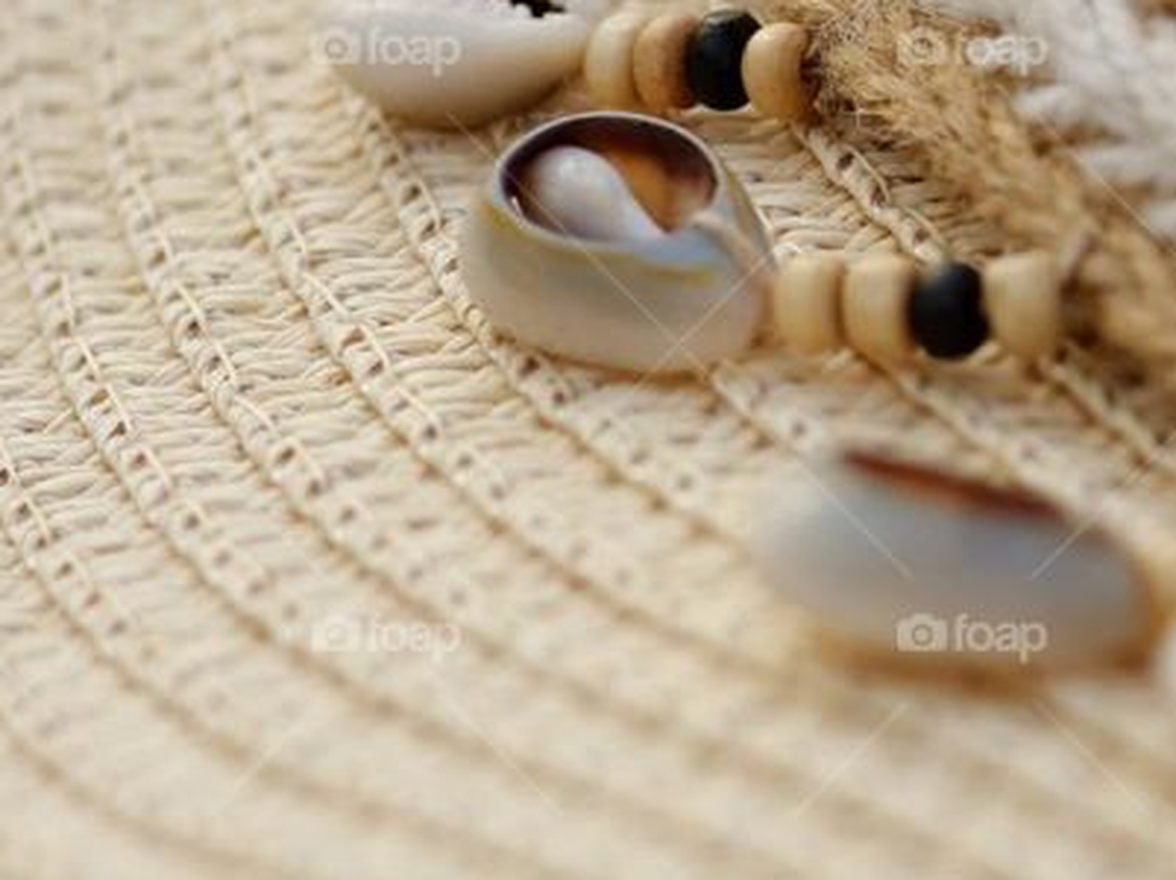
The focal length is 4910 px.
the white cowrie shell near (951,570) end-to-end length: 0.019 m.
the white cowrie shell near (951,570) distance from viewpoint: 0.232 m.
